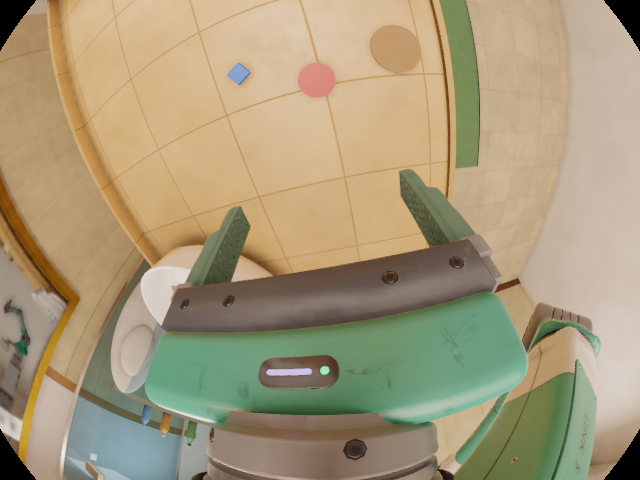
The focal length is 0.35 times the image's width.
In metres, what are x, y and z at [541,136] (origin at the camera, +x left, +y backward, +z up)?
(-1.770, -1.015, 0.827)

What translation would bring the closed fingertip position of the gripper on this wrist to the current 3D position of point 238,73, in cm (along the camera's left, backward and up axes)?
(15.0, -16.5, 28.0)

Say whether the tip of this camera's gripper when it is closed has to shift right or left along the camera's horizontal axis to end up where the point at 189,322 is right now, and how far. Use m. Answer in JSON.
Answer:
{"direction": "left", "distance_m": 0.043}

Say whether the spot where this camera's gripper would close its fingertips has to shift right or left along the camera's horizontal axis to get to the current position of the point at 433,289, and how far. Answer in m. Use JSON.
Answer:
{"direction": "right", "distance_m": 0.030}

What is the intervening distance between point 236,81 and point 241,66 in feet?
0.102

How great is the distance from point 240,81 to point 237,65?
0.034 metres

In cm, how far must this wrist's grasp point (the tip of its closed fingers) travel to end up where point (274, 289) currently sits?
9.5

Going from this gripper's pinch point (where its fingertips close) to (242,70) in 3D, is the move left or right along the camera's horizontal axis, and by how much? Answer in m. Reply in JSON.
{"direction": "left", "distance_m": 0.142}

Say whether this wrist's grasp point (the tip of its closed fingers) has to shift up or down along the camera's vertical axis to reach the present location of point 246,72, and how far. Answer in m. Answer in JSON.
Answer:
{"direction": "up", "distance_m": 0.279}

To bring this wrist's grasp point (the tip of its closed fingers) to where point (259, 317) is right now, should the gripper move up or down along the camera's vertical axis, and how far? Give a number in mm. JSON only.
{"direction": "down", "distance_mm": 50}

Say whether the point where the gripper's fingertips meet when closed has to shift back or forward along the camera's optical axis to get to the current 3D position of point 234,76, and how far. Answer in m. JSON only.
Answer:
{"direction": "forward", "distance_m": 0.168}

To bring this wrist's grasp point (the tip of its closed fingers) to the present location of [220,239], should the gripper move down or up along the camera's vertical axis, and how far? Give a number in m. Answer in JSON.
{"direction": "down", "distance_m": 0.028}

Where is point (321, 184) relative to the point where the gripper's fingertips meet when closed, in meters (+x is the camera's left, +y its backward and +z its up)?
(-0.004, -0.331, 0.094)

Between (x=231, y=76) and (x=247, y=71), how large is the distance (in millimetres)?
33

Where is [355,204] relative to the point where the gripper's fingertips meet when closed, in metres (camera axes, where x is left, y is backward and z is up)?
(-0.083, -0.363, 0.055)

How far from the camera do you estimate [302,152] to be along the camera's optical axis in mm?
434

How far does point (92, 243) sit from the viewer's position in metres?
1.024

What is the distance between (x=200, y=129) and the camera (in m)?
0.387

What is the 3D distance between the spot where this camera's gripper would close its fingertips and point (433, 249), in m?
0.099

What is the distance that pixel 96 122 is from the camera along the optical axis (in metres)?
0.320
